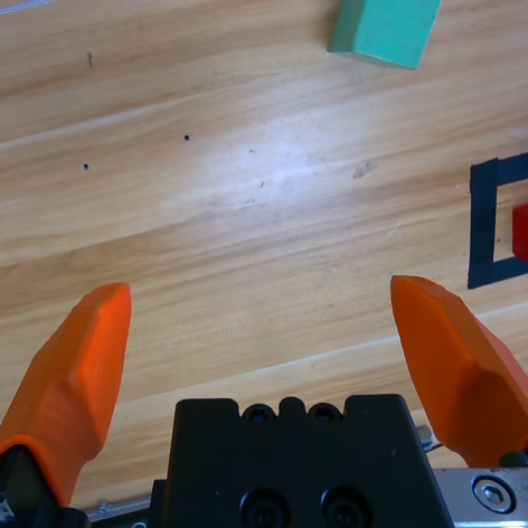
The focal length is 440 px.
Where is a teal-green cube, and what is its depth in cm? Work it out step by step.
Location: (376, 30)
Edges: (338, 19), (428, 35)
Apparent span = sqrt((428 - 338)^2 + (35 - 19)^2) = 91 px
Physical span ≈ 5.1 cm
Distance = focal length * physical span / apparent span = 440 * 5.1 / 91 = 24.7 cm
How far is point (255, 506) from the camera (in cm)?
6.4
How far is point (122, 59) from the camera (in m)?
0.256
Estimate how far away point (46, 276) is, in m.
0.310
